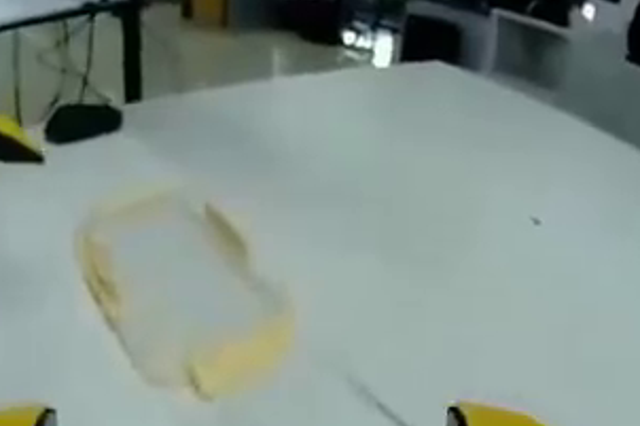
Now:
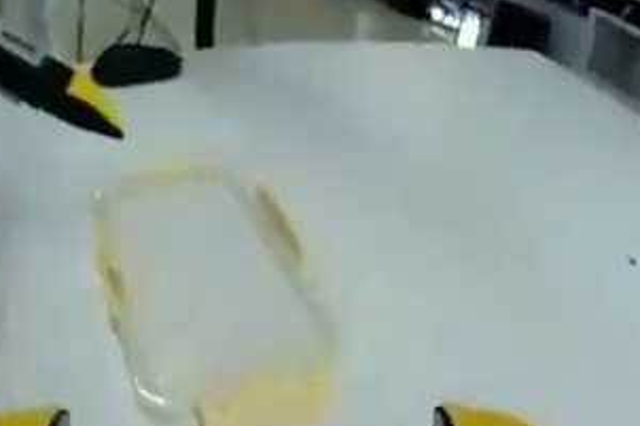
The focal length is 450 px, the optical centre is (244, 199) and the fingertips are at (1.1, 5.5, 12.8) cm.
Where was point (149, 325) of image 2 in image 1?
[134, 318]
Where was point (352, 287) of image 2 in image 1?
[295, 271]
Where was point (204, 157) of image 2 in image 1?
[155, 189]
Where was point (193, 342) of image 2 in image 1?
[175, 327]
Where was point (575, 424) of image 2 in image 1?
[523, 369]
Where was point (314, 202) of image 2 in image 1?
[258, 214]
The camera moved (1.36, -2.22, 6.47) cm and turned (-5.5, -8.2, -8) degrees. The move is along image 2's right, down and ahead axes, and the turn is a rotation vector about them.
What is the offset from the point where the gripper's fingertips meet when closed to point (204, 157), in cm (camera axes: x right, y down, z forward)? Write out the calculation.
Same point in image 1: (155, 189)
Lens distortion: small
With the camera's turn undone = (155, 189) rotated by (5.5, 8.2, 8) degrees = (225, 138)
Shift in x = 225 - 204 = 21 px
Pixels from centre = 225 - 244 = -19 px
Depth = (focal length * move right - pixels from centre * move ahead) / shift = (450 * 1.36 - (-19) * 6.47) / 21 = (612 - (-122.93)) / 21 = 734.93 / 21 = 35.0 cm
Right of the camera = (x - centre x) * depth / focal length = (204 - 244) * 35.0 / 450 = -3.1 cm
Down from the camera = (y - centre y) * depth / focal length = (157 - 199) * 35.0 / 450 = -3.3 cm
Offset = (right, down, depth) - fingertips = (-3.1, -3.3, 35.0) - (1.1, 5.5, 12.8) = (-4.2, -8.8, 22.2) cm
If I closed now, would that point be between the fingertips? no
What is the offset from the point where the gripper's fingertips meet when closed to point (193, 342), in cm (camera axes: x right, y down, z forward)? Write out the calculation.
Same point in image 1: (175, 327)
Lens distortion: small
With the camera's turn undone = (175, 327) rotated by (5.5, 8.2, 8) degrees = (227, 274)
Shift in y = 274 - 342 = -68 px
Pixels from centre = 274 - 199 = 75 px
Depth = (focal length * move down - pixels from centre * move ahead) / shift = (450 * (-2.22) - 75 * 6.47) / (-68) = (-999 - 485.25) / (-68) = -1484.25 / (-68) = 21.8 cm
Right of the camera: about -2.6 cm
Down from the camera: about 7.2 cm
Offset = (right, down, depth) - fingertips = (-2.6, 7.2, 21.8) - (1.1, 5.5, 12.8) = (-3.7, 1.7, 9.0) cm
If I closed now, would that point be between the fingertips? no
